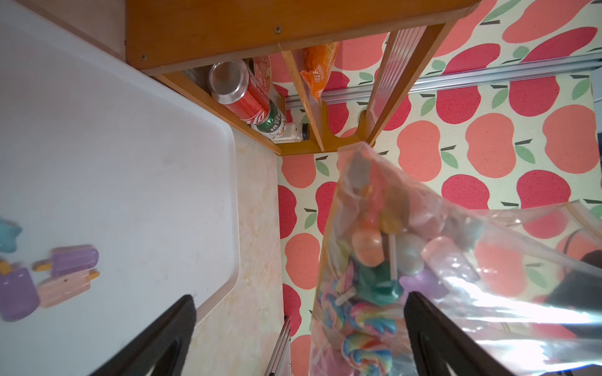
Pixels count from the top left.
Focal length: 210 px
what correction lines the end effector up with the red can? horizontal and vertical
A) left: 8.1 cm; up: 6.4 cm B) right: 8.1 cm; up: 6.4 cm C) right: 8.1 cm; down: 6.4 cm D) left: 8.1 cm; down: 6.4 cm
A
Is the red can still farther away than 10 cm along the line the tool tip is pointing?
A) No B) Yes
B
